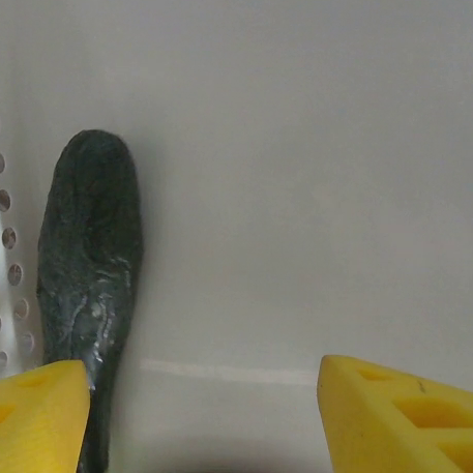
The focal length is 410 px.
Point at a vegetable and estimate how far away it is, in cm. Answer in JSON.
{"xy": [89, 276], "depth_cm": 14.4}
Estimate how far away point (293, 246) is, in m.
0.15
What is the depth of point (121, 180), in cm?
14.2
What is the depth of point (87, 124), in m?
0.16
